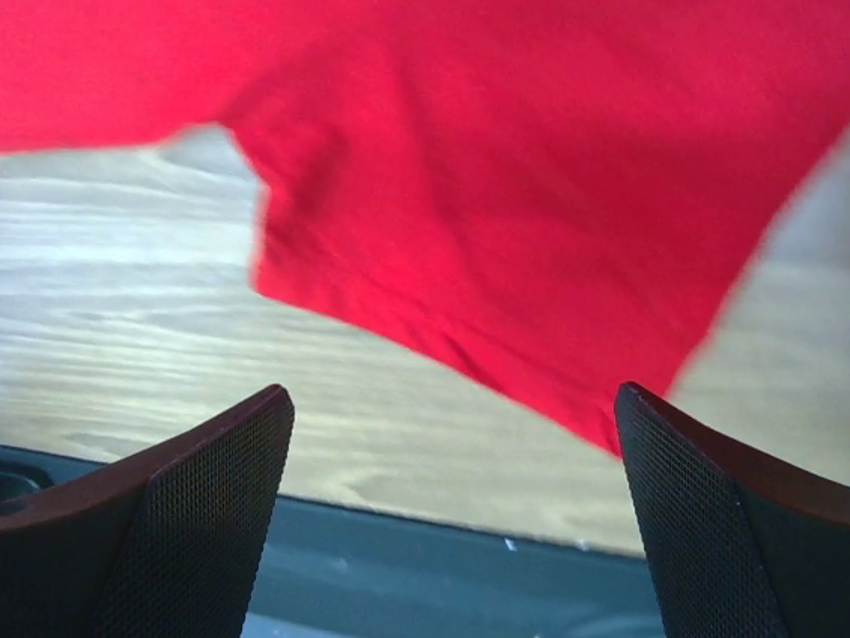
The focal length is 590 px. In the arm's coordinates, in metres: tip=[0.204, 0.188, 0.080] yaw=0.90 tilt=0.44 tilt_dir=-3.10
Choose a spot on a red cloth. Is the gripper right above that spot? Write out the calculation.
Red cloth: at (527, 160)
Where the gripper would land: (512, 279)
Offset right in the image ≈ 0.003 m
Offset up in the image ≈ 0.042 m
Image right, in the arm's axes = (cos(yaw), sin(yaw)) = (cos(0.90), sin(0.90)) = (0.622, 0.783)
Image up, in the arm's axes = (-sin(yaw), cos(yaw)) = (-0.783, 0.622)
Move = offset right * image right + offset up * image up = 0.003 * (0.622, 0.783) + 0.042 * (-0.783, 0.622) = (-0.031, 0.028) m
Target = tip + move = (0.204, 0.188) + (-0.031, 0.028) = (0.173, 0.216) m
Distance to move = sqrt((-0.031)^2 + 0.028^2) = 0.042 m
Lined up (within 0.02 m)? 0.042 >= 0.02, so no
